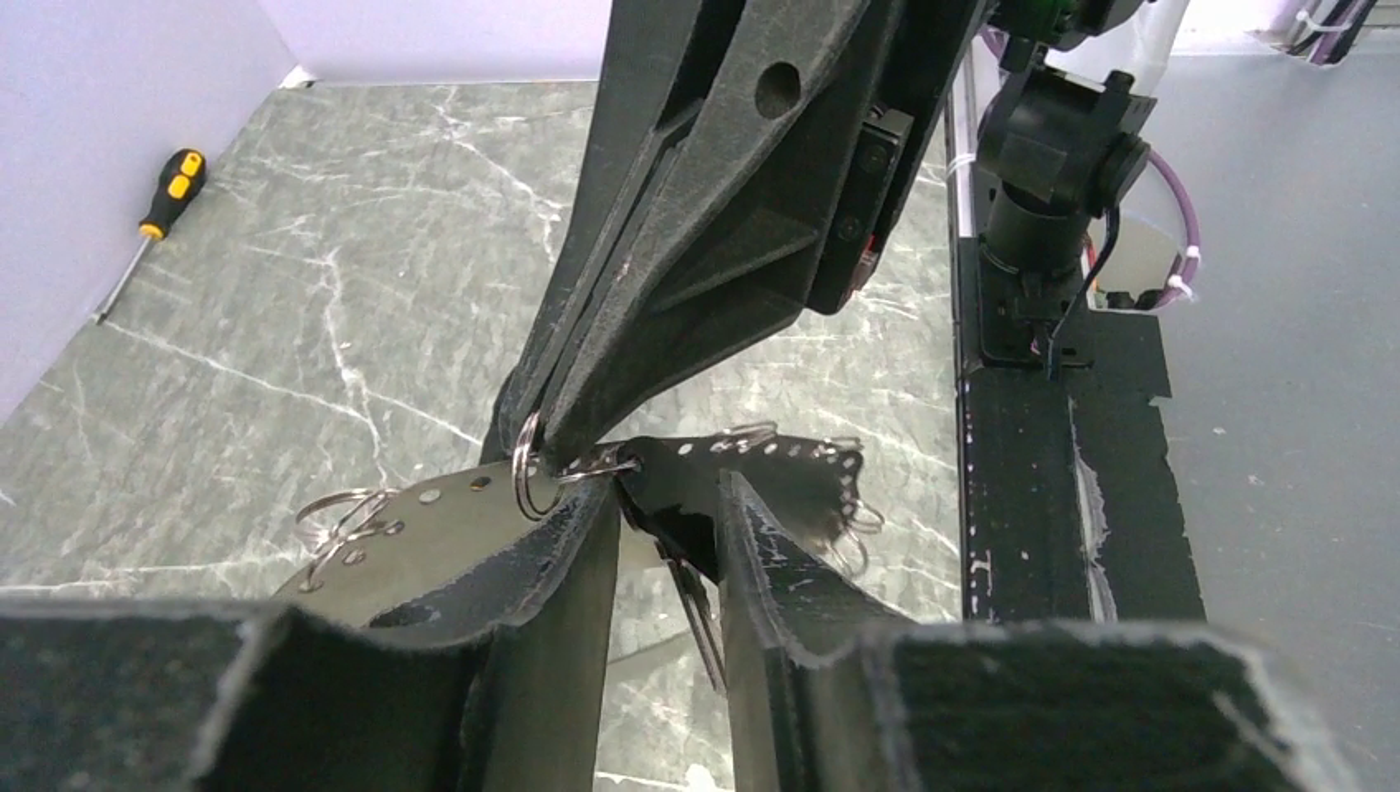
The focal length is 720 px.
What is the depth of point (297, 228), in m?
0.63
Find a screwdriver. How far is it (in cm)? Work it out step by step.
Pixel: (182, 174)
Opposite edges: (95, 323), (198, 151)
Size in the image = √((198 - 95)² + (323 - 151)²) = 200 px
Actual size ≈ 18.8 cm
Depth = focal length × actual size / size in the image = 720 × 18.8 / 200 = 67.7 cm
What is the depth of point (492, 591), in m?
0.08
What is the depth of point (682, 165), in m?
0.13
